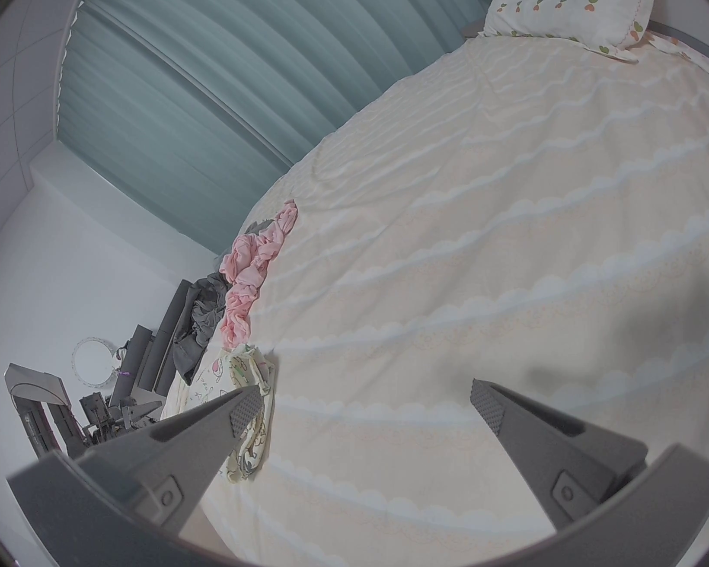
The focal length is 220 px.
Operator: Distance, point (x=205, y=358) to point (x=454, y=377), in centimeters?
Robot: 70.1 centimeters.
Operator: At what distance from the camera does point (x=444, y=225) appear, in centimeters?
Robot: 22.4 centimeters.
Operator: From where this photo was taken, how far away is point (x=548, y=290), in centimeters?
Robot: 12.9 centimeters.
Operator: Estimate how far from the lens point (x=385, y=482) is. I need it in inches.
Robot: 5.5 inches.
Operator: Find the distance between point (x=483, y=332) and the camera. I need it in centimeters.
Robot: 15.1 centimeters.
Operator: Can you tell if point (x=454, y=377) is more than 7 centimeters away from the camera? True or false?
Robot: True.
